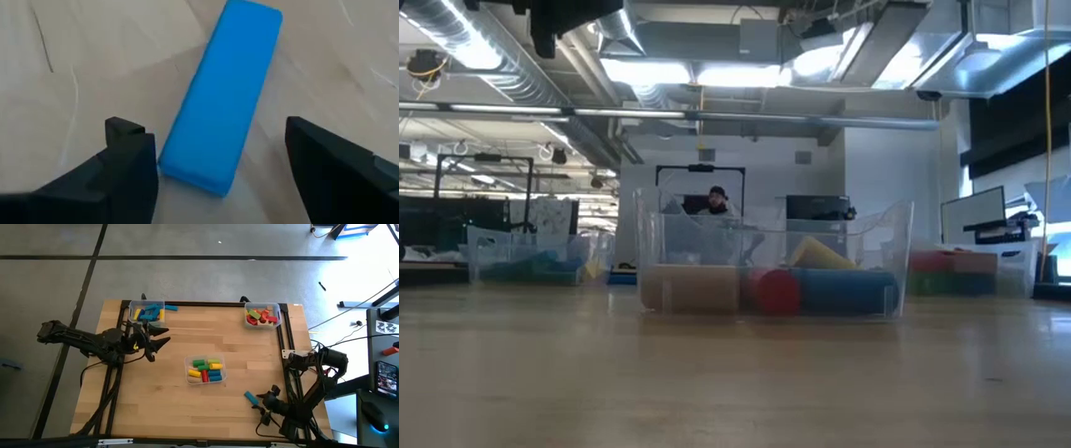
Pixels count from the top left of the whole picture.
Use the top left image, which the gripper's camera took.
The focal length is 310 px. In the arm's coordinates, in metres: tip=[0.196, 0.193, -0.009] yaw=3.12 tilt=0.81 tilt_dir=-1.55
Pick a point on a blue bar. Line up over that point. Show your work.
Blue bar: at (221, 93)
Where the gripper would land: (231, 131)
Gap right in the image ≈ -0.003 m
Gap up in the image ≈ 0.011 m
Image right, in the arm's axes = (cos(yaw), sin(yaw)) = (cos(3.12), sin(3.12)) = (-1.000, 0.022)
Image up, in the arm's axes = (-sin(yaw), cos(yaw)) = (-0.022, -1.000)
Move = gap right × image right + gap up × image up = -0.003 × (-1.000, 0.022) + 0.011 × (-0.022, -1.000) = (0.003, -0.011) m
Goal = tip + move = (0.196, 0.193) + (0.003, -0.011) = (0.199, 0.182) m
Distance to move = √(0.003² + (-0.011)²) = 0.011 m
Lined up to begin with (within 0.02 m)? 0.011 < 0.02, so yes
